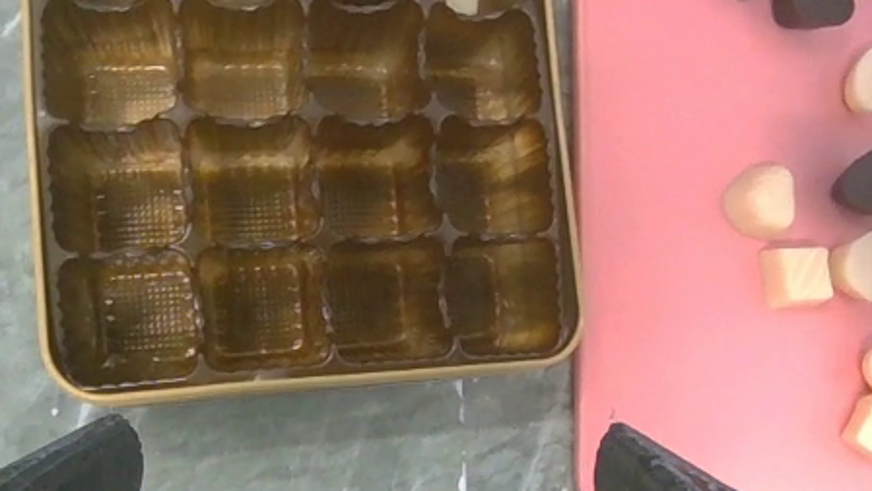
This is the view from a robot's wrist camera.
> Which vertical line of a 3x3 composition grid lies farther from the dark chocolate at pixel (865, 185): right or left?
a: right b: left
b
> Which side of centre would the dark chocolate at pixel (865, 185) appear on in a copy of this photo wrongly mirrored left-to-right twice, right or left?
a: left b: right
b
